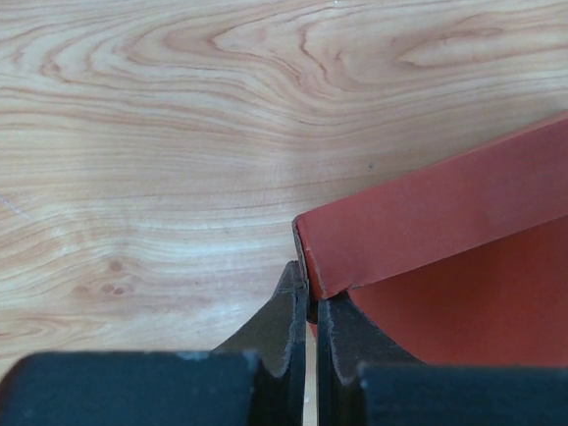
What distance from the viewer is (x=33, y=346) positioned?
199 mm

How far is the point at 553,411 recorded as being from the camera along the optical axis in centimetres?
3.0

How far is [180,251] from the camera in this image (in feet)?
0.636

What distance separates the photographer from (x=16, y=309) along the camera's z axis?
0.200 meters

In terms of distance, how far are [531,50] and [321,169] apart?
0.107 meters

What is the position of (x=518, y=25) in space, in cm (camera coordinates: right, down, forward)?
(10.4, -8.4, 18.1)

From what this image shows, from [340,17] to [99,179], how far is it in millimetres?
129

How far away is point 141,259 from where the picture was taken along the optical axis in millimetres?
195

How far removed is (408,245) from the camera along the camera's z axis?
10.6cm

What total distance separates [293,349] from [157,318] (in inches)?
5.20

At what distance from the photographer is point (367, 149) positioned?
187 mm

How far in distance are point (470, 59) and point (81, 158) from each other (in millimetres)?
179

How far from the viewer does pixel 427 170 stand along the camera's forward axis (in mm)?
108

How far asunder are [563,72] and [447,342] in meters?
0.131

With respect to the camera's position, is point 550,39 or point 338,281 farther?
point 550,39

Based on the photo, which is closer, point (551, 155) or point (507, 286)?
point (551, 155)

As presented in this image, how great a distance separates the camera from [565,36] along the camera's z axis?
7.07 inches

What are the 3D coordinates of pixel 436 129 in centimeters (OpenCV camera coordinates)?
(6.8, -3.7, 18.5)

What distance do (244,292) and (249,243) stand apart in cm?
2.2

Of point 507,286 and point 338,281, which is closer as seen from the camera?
point 338,281

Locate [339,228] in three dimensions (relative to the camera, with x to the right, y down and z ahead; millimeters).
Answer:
(15, 4, 110)
